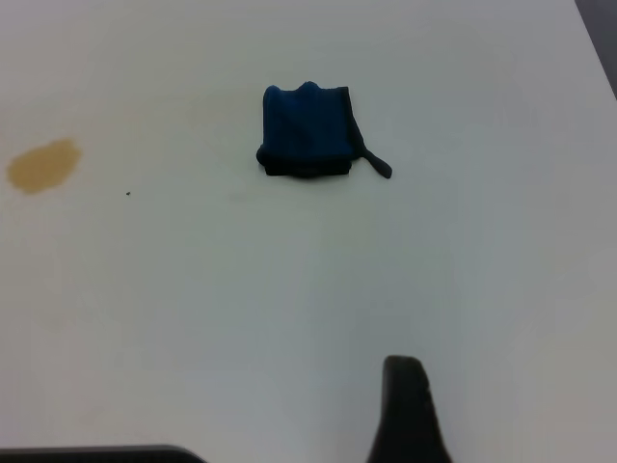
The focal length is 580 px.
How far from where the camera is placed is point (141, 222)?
561mm

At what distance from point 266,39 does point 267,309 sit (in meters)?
0.347

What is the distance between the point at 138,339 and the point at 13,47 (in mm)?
413

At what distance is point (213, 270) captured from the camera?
20.97 inches

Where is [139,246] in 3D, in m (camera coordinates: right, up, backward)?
(-0.152, -0.009, -0.547)

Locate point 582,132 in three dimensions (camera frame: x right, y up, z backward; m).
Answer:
(0.288, 0.107, -0.611)

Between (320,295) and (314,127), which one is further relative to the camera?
(314,127)

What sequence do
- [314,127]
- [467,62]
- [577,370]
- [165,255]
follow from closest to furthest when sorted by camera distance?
[577,370] → [165,255] → [314,127] → [467,62]

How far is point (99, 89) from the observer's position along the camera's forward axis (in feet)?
2.145

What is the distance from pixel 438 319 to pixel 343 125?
224 millimetres

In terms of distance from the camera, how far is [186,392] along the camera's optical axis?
18.69 inches

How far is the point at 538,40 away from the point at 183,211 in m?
0.452

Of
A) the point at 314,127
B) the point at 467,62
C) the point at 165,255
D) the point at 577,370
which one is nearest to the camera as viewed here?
the point at 577,370

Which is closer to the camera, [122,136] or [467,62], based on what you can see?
[122,136]

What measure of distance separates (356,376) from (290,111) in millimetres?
282

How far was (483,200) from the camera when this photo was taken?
568mm

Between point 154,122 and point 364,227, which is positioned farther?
point 154,122

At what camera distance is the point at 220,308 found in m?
0.513

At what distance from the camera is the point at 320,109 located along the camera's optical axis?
61.4 centimetres

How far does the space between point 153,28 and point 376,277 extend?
1.363 feet

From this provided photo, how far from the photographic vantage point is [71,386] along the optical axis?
1.570ft

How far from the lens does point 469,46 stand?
0.681 meters

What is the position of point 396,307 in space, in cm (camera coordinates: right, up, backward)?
(8.1, -6.2, -51.1)
